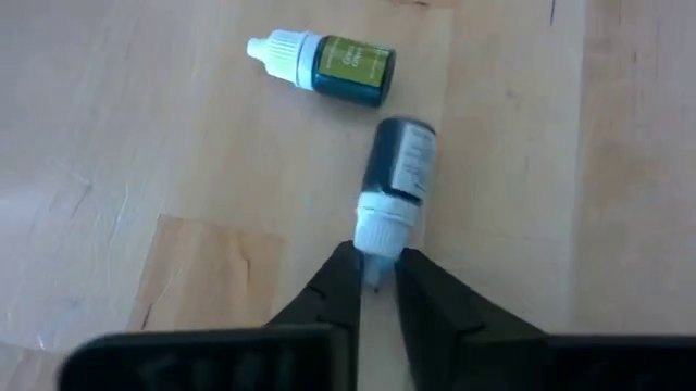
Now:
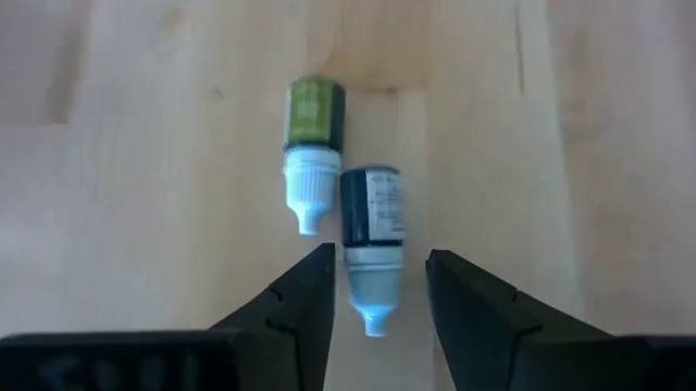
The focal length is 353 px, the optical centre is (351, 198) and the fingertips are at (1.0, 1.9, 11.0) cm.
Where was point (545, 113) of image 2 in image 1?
[570, 47]
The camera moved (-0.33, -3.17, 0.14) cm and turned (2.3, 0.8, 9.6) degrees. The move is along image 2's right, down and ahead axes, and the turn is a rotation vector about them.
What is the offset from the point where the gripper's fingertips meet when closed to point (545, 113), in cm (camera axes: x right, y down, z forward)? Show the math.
In image 1: (570, 47)
Lens distortion: small
With the camera's turn undone = (570, 47) rotated by (-2.3, -0.8, -9.6) degrees = (533, 32)
Shift in y = 32 - 113 = -81 px
Pixels from centre = 32 - 198 = -166 px
Depth = (focal length × move down - pixels from centre × move ahead) / shift = (353 × (-3.17) - (-166) × 0.14) / (-81) = (-1119.01 - (-23.24)) / (-81) = -1095.77 / (-81) = 13.5 cm
Right of the camera = (x - centre x) × depth / focal length = (545 - 351) × 13.5 / 353 = 7.4 cm
Down from the camera = (y - centre y) × depth / focal length = (113 - 198) × 13.5 / 353 = -3.3 cm
Offset = (right, down, depth) - fingertips = (7.4, -3.3, 13.5) - (1.0, 1.9, 11.0) = (6.4, -5.2, 2.5) cm
Would closing now pinch that exact spot? no
